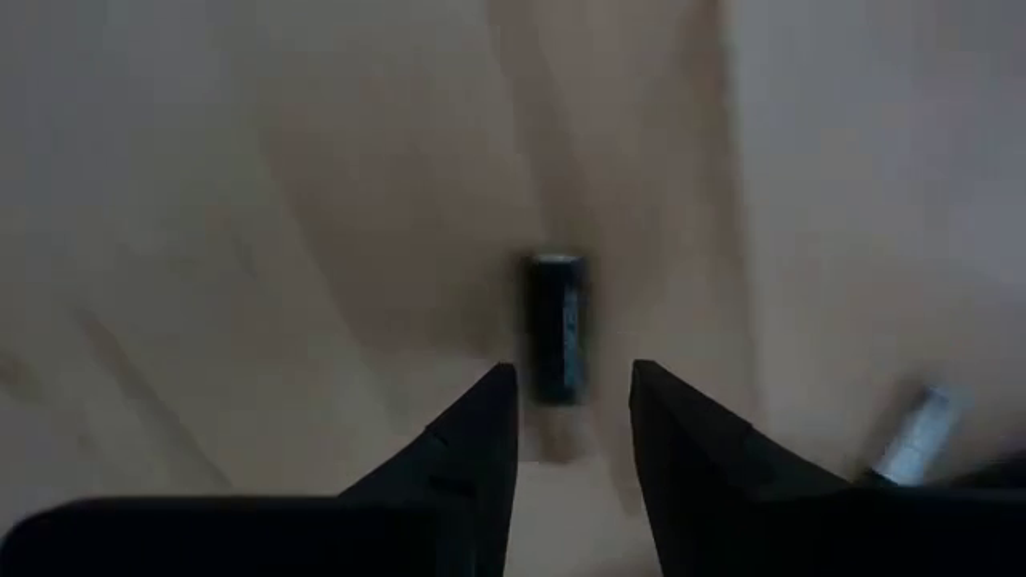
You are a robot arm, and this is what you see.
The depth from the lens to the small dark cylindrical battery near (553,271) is 11.0 cm.
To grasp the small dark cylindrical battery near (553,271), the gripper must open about 1.2 cm.
